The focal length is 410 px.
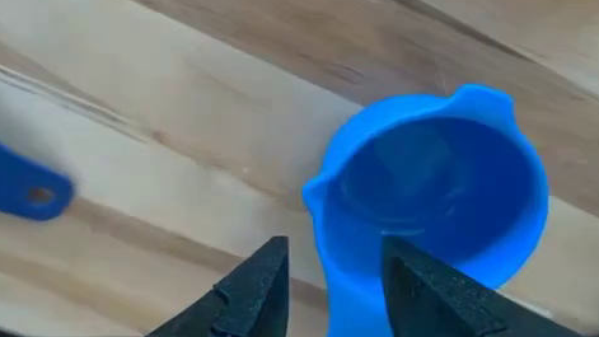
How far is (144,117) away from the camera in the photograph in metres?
0.17

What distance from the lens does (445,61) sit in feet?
0.53

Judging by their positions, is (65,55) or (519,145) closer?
(519,145)

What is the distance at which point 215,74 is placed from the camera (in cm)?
16.3

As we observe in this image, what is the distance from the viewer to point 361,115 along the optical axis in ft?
0.53

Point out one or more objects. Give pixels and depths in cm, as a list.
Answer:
- small blue plastic measuring cup (433, 193): 17.3 cm

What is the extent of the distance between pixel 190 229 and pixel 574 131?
17.3 centimetres

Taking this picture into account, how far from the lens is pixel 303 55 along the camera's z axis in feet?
0.53

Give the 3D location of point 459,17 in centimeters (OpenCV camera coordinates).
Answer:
(6.0, -5.7, 15.5)

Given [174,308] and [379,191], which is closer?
[379,191]

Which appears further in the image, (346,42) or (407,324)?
(346,42)

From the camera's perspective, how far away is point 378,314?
0.480ft

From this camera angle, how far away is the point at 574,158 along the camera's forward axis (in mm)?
176

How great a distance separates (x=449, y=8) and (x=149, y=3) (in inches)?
4.38

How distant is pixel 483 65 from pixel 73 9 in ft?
0.52

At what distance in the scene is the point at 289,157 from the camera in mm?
176

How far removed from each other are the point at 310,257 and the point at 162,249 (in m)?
0.07

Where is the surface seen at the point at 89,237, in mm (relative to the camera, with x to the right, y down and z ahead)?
(-98, 32, 191)
